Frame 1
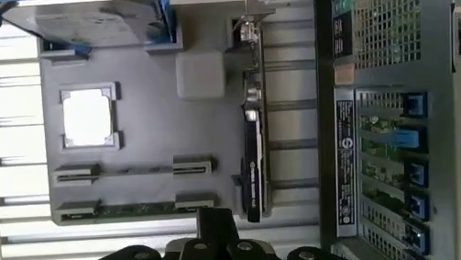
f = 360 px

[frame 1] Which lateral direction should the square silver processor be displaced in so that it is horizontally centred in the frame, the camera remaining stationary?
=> Right.
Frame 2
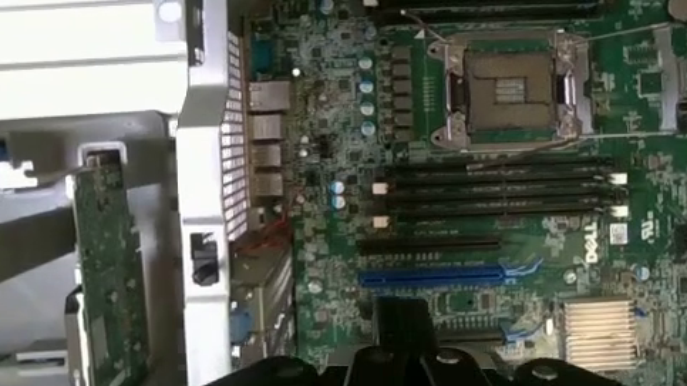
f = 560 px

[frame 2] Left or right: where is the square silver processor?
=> Right.
